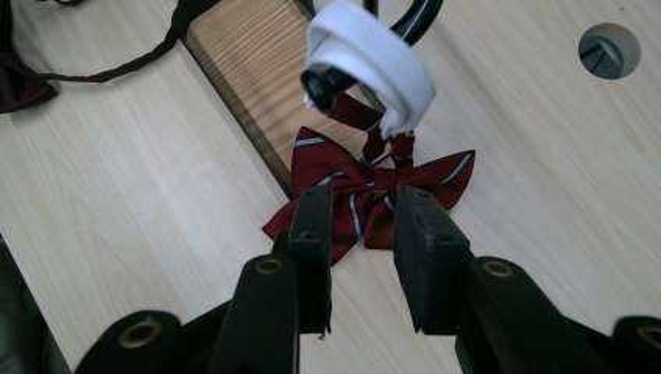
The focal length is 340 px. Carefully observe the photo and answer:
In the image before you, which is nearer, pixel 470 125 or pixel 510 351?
pixel 510 351

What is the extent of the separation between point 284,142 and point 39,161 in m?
0.220

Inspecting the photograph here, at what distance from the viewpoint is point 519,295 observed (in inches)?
2.43

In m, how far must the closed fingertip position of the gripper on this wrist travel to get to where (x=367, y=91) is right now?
0.182

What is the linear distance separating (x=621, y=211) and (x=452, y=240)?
0.283 meters

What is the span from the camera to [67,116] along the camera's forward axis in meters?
0.300

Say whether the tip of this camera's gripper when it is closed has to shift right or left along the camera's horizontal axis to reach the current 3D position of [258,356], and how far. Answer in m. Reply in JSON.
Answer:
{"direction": "left", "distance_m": 0.019}

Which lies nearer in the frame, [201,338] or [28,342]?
[201,338]

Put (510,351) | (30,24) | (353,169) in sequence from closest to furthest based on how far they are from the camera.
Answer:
1. (510,351)
2. (353,169)
3. (30,24)

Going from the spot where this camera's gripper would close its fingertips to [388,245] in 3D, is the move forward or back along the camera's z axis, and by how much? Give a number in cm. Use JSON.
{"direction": "forward", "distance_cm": 15.0}

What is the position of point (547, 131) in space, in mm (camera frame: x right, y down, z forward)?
(179, -45, 277)

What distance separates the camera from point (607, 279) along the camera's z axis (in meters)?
0.262

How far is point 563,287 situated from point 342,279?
173 millimetres

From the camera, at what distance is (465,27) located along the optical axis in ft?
0.953

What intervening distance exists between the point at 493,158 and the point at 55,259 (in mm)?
377

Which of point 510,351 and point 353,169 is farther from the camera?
point 353,169

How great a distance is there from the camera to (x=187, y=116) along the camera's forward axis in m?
0.293

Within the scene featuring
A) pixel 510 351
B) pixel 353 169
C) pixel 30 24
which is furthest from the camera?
pixel 30 24

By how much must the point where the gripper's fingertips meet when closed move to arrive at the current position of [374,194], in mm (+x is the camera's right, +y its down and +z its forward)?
(24, -1, 138)

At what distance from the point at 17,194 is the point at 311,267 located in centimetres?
34.7

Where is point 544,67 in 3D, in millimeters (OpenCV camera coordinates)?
(181, -100, 283)

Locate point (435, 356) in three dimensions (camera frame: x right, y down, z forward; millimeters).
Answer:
(83, 132, 263)

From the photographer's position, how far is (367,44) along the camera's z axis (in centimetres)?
8.7

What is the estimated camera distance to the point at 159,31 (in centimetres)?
30.3

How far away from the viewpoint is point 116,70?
0.292 meters

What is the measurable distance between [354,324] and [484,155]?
0.567ft

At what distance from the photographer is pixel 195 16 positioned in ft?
0.952
